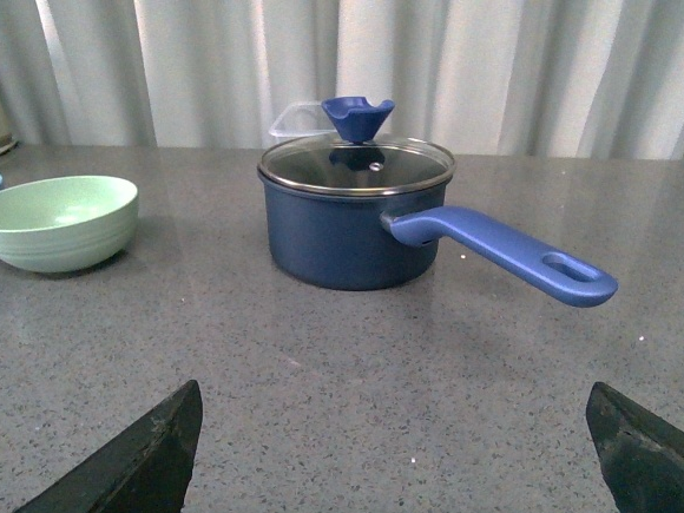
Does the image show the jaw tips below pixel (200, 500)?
no
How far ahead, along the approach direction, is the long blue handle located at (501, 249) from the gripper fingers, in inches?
6.1 in
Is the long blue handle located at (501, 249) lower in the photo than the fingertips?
no
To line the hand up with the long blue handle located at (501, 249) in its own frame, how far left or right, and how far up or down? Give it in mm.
right 75 mm, down 39 mm
